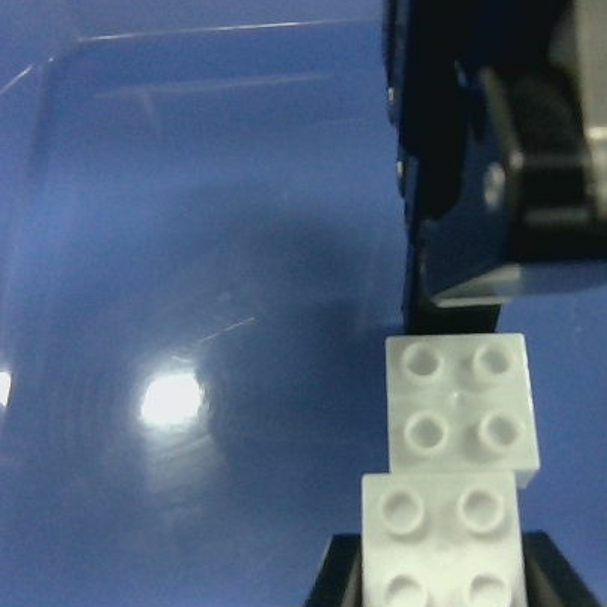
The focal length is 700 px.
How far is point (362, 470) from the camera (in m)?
0.166
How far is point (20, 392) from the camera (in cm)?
17.7
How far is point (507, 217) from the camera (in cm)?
6.6
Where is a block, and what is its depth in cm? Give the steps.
Location: (444, 579)
Opposite edges: (363, 558), (520, 555)
Span in pixels = √((520 - 363)² + (558 - 555)²) = 157 px
Physical span ≈ 3.1 cm
Distance = focal length · physical span / span in pixels = 700 · 3.1 / 157 = 13.8 cm
